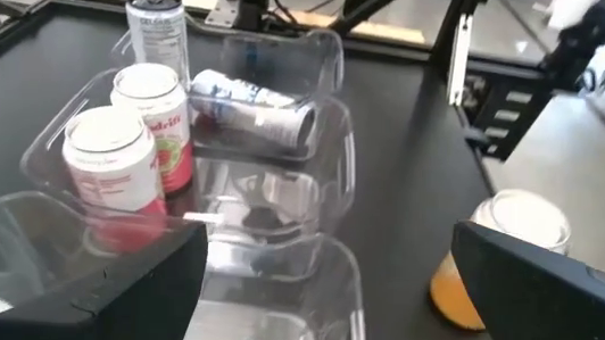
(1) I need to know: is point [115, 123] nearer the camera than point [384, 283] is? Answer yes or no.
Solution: yes
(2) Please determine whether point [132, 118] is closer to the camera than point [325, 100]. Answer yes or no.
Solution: yes
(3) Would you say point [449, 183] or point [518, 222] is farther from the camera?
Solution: point [449, 183]
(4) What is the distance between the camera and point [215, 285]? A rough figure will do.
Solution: 13 inches
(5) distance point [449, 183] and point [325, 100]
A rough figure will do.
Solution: 8 inches
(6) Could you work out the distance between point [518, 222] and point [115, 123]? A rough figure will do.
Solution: 12 inches
